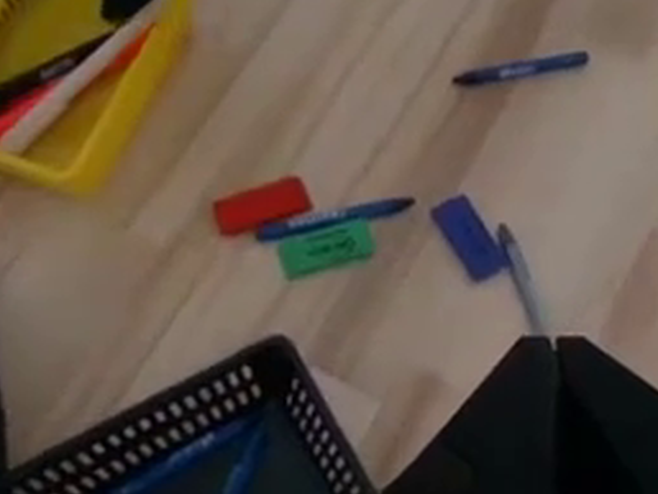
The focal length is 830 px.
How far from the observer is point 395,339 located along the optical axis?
1.433 ft

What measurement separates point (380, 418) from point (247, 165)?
15.9cm

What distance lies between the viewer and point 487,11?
51.5cm

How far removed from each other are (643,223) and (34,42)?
0.36 meters

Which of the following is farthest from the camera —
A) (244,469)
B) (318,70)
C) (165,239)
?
(318,70)

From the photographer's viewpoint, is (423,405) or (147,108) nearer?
(423,405)

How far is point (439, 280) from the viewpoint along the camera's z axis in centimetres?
44.9

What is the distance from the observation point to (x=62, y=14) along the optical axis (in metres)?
0.50

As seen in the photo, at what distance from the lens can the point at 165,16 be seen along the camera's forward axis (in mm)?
449

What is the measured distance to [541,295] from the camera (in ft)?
1.46

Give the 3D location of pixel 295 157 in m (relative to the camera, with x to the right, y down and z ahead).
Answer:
(-0.017, -0.050, 0.477)

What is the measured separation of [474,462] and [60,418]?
38.7 centimetres

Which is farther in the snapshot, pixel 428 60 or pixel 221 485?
pixel 428 60

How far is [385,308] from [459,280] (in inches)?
1.71

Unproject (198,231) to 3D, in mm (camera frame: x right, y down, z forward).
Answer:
(-67, -8, 461)

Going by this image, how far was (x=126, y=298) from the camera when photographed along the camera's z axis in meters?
0.45

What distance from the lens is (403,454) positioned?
41.5 cm

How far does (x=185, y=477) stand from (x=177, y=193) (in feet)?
0.49

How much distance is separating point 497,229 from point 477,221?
0.043 feet

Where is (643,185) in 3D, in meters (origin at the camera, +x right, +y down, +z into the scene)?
(0.186, -0.037, 0.469)

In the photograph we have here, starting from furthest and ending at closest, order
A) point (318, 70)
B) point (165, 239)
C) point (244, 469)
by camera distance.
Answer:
point (318, 70)
point (165, 239)
point (244, 469)

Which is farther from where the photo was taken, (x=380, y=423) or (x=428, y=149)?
(x=428, y=149)

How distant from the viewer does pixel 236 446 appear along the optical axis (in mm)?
412
